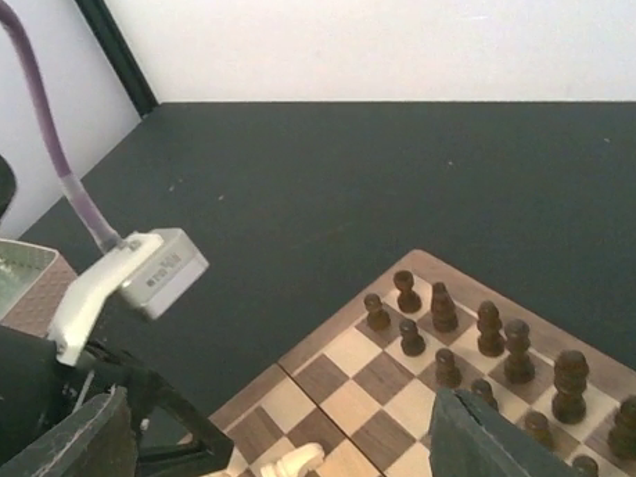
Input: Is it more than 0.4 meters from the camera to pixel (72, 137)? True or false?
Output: true
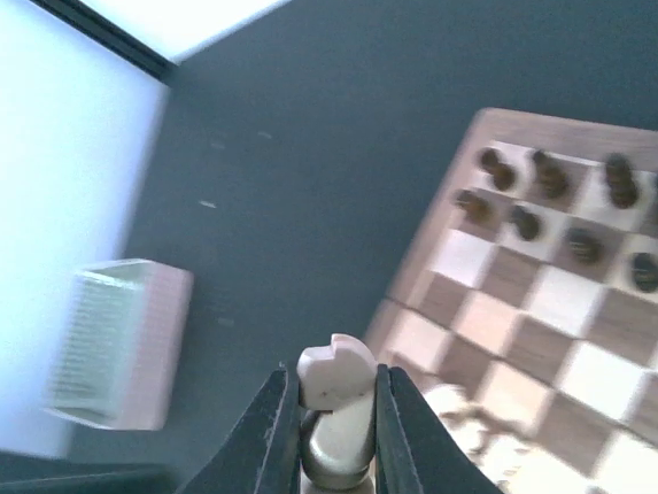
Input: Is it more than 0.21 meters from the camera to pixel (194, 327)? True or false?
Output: true
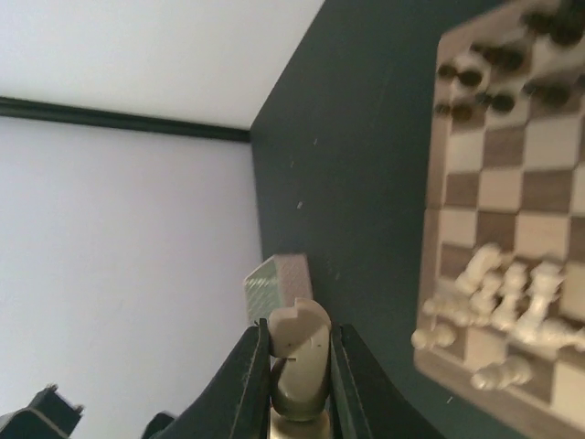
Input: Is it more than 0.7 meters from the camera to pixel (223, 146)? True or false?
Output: true
